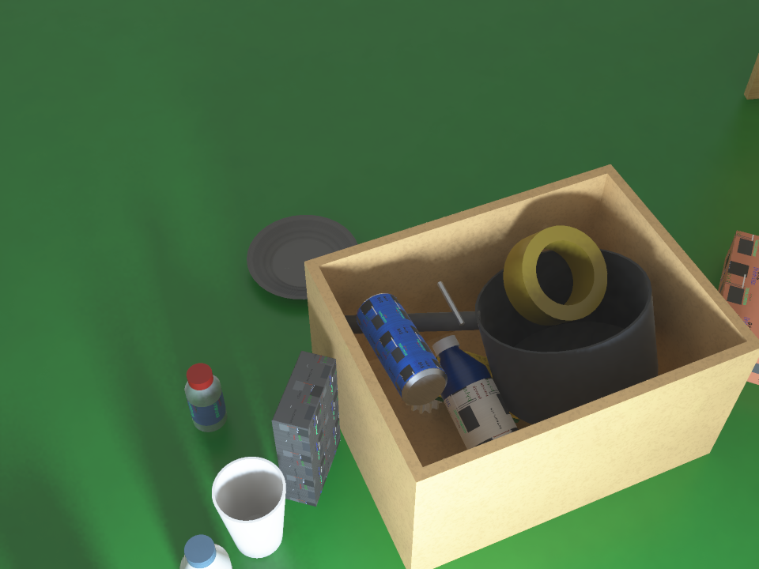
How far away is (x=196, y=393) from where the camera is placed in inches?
45.33

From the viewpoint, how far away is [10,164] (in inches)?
59.56

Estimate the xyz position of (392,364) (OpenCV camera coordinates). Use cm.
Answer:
(1.4, 8.5, 103.3)

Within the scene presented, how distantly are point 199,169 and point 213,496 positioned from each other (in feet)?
2.072

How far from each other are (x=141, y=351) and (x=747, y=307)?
0.789 m

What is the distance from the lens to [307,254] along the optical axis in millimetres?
1389

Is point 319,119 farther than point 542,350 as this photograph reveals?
Yes

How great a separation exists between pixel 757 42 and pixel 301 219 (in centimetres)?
89.3

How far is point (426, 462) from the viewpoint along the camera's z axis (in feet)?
3.862

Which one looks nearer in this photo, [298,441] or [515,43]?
[298,441]

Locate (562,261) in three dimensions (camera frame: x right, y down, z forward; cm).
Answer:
(22.5, -2.8, 120.1)

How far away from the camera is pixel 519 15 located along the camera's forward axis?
176.3cm

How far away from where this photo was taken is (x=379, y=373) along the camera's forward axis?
126.0 centimetres

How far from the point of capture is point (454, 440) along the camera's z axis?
47.12 inches

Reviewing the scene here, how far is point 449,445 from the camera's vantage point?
119.3 cm

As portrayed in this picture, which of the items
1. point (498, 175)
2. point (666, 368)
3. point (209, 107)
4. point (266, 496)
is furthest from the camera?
point (209, 107)

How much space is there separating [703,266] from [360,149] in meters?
0.545
